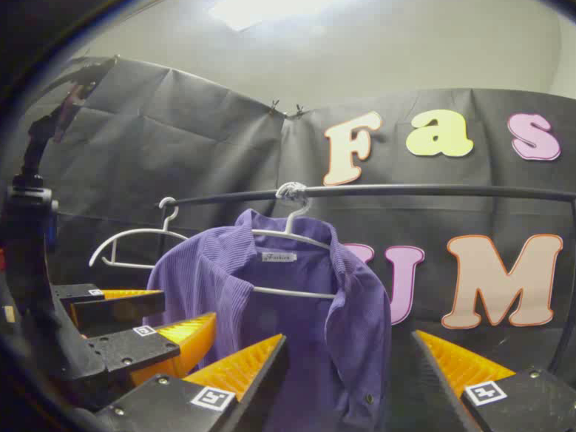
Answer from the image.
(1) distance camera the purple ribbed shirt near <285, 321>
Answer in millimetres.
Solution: Roughly 347 millimetres from the viewpoint.
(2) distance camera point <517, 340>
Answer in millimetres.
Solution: Roughly 313 millimetres from the viewpoint.
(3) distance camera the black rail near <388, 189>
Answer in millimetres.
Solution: Roughly 323 millimetres from the viewpoint.
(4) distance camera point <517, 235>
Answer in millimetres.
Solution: Roughly 408 millimetres from the viewpoint.
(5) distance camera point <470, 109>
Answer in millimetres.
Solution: Roughly 617 millimetres from the viewpoint.
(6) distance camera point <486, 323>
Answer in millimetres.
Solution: Roughly 400 millimetres from the viewpoint.
